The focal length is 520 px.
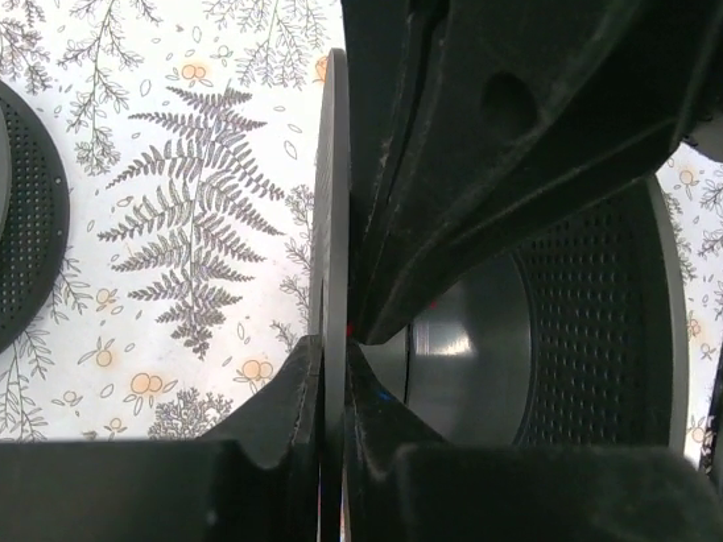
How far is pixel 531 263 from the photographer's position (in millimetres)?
188

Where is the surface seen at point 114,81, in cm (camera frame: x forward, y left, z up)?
(29.6, 14.4, 11.1)

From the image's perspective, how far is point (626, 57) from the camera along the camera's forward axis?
85 mm

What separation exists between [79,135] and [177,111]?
5.6cm

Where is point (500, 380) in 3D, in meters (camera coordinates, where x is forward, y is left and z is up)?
(0.191, -0.051, -0.040)

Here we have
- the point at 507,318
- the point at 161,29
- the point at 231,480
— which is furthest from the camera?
the point at 161,29

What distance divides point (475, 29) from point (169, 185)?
25.9 centimetres

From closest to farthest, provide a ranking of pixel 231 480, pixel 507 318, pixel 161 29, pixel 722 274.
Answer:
pixel 231 480 < pixel 507 318 < pixel 161 29 < pixel 722 274

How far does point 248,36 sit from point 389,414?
0.944 feet

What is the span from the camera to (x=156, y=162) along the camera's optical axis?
0.959 feet

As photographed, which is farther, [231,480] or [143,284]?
[143,284]

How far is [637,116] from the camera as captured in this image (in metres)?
0.09

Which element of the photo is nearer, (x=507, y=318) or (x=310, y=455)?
(x=310, y=455)

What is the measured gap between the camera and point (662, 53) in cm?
7.7

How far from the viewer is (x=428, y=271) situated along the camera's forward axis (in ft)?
0.35

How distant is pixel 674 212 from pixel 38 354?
0.39 m

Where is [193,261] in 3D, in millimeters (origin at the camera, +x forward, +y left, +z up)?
(287, 94, 5)

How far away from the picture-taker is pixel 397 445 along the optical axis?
2.93 inches

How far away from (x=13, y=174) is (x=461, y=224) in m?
0.28

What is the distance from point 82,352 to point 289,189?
0.478 feet

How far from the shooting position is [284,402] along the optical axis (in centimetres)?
9.3

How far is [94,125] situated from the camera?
0.952 feet

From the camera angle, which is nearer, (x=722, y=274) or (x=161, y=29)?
(x=161, y=29)
